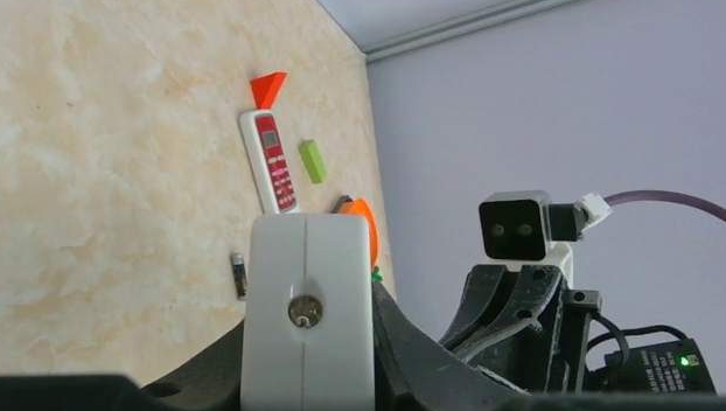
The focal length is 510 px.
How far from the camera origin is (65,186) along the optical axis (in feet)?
0.97

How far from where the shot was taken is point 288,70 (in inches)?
24.95

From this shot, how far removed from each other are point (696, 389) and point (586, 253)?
0.58m

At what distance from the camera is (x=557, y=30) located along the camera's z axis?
90.5 centimetres

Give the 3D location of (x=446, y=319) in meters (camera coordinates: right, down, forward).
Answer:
(0.147, 0.205, 0.910)

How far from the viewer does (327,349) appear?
76 mm

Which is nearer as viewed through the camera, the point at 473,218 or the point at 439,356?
the point at 439,356

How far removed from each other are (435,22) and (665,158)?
44.9 centimetres

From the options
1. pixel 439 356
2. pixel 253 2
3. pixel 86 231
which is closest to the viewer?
pixel 439 356

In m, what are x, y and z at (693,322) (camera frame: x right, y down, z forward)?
(0.495, 0.177, 0.781)

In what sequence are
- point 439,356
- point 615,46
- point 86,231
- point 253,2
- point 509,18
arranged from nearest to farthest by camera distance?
point 439,356 → point 86,231 → point 253,2 → point 615,46 → point 509,18

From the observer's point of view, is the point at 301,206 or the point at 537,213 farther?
the point at 301,206

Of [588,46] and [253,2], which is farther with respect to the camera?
[588,46]

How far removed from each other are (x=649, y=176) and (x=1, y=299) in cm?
86.8

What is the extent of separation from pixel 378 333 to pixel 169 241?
0.31 metres

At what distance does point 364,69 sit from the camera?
0.95 metres

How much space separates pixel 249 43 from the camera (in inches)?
21.62

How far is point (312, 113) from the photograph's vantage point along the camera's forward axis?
0.68 m

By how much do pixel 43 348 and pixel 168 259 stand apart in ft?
0.38

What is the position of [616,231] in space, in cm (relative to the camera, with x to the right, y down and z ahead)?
(40.4, 4.3, 83.3)

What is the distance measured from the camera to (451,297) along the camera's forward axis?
35.86 inches

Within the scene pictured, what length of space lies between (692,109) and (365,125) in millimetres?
511

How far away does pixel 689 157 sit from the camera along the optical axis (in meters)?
0.81
